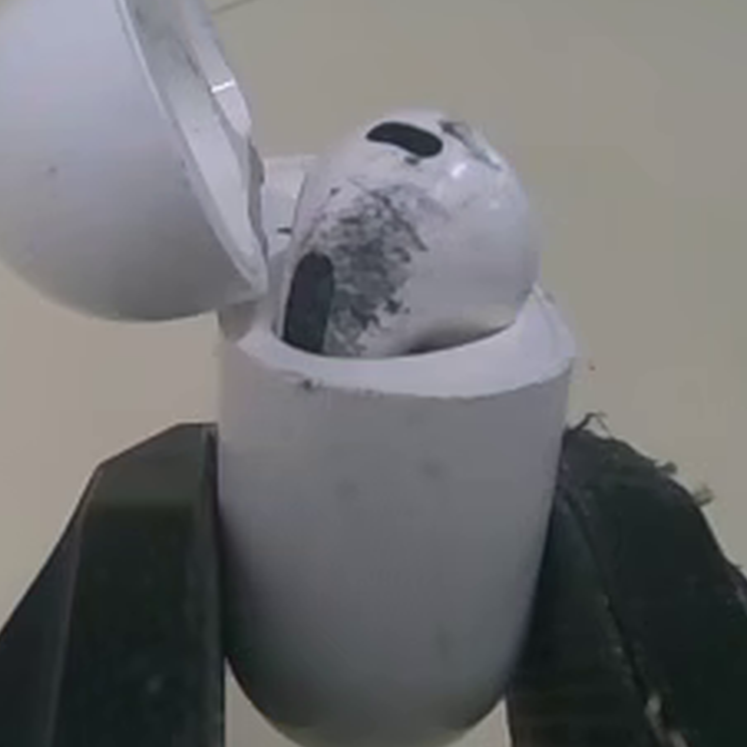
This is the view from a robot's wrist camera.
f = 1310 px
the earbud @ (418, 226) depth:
3 inches
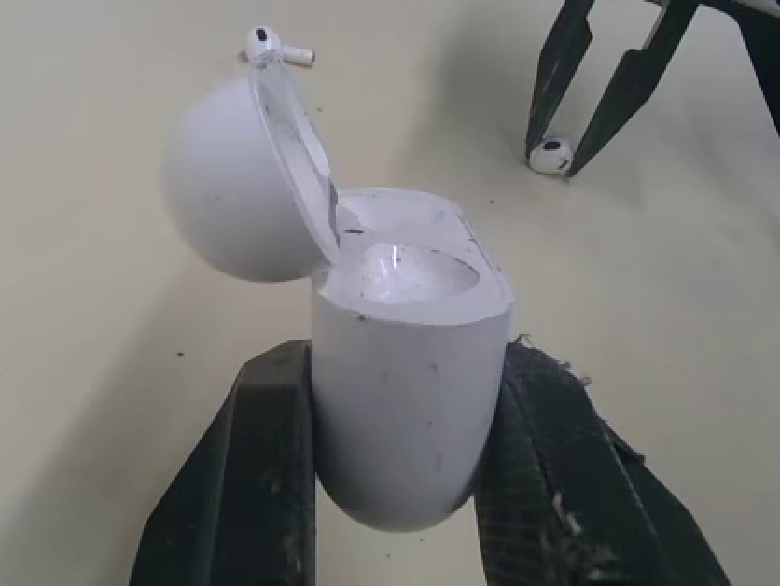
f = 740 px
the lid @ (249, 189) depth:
3 inches
